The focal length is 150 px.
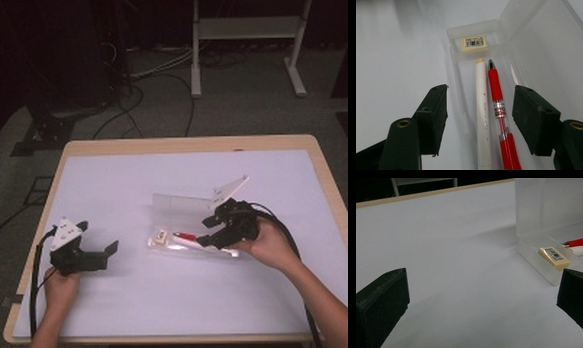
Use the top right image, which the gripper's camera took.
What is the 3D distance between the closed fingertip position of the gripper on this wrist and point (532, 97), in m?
0.041

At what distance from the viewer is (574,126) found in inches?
2.64

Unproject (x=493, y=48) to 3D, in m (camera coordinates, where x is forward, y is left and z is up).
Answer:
(0.210, -0.032, 0.050)

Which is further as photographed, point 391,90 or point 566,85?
point 391,90

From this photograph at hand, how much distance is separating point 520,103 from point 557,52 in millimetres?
87

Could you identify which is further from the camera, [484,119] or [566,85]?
[484,119]

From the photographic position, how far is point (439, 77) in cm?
19.7

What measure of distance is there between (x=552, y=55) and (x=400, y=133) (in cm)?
14.7

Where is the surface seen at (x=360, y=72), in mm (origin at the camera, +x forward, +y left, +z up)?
(208, 151, 17)

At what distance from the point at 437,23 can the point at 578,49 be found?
0.188m

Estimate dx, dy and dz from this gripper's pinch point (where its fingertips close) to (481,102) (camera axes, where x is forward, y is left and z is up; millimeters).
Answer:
(58, -7, -13)

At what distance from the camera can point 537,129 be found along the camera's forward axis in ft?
0.241

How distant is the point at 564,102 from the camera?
0.141 meters

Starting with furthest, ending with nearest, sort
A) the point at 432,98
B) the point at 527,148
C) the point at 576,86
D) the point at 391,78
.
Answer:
the point at 391,78
the point at 527,148
the point at 576,86
the point at 432,98

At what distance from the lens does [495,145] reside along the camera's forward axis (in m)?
0.161

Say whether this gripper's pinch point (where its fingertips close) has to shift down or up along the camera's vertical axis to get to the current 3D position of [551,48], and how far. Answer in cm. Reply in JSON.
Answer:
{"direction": "up", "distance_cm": 4.1}

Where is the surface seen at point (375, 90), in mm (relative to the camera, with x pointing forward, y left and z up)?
(195, 122, -8)

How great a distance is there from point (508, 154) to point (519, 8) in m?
0.153

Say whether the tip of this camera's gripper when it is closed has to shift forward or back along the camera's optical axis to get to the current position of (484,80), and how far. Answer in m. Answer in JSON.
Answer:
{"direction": "forward", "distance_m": 0.068}

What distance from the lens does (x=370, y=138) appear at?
6.72 inches

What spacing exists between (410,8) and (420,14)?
0.025 metres

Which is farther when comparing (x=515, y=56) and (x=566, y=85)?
(x=515, y=56)

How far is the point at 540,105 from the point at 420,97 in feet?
0.483

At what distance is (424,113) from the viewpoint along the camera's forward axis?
70 mm

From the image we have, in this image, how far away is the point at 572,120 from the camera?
0.070m

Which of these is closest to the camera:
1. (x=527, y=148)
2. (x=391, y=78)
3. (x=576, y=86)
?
(x=576, y=86)

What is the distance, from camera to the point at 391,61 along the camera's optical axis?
212mm
